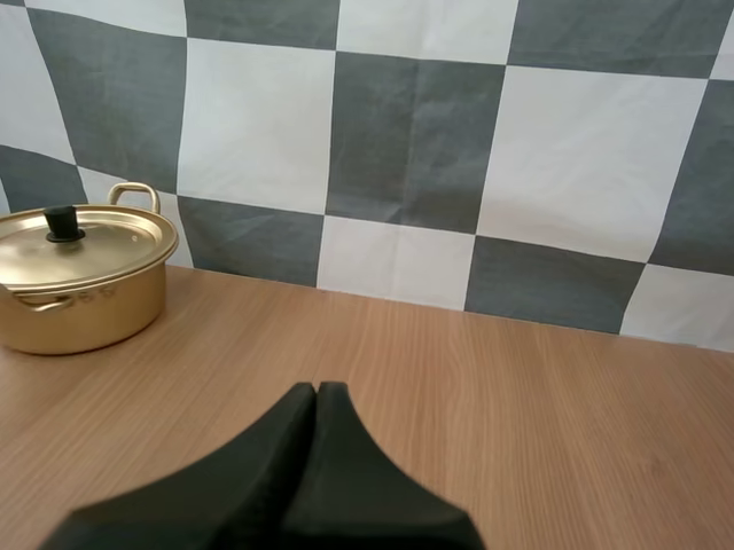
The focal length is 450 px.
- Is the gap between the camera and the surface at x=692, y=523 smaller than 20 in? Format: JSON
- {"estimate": true}
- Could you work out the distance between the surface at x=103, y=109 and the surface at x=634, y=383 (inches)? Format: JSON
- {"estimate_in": 23.1}
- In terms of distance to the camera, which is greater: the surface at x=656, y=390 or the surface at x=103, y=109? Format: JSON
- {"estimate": "surface at x=103, y=109"}
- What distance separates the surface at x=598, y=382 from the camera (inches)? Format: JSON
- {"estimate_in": 14.8}
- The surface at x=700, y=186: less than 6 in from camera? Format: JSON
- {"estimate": false}
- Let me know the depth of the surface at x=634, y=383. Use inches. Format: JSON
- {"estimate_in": 14.9}
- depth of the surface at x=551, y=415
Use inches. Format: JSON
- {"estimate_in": 13.2}
